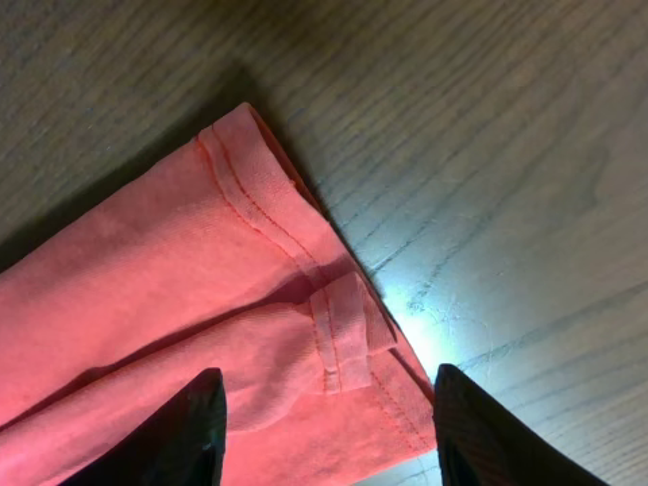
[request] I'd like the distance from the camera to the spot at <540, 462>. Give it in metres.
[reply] 0.057
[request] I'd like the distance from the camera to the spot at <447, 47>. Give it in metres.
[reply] 0.141
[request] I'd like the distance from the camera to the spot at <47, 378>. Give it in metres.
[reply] 0.178
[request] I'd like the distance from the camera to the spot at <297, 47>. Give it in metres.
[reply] 0.139
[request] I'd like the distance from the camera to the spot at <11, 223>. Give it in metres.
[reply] 0.157
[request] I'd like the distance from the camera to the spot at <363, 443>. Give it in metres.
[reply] 0.201
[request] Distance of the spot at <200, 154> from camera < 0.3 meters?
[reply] Yes.
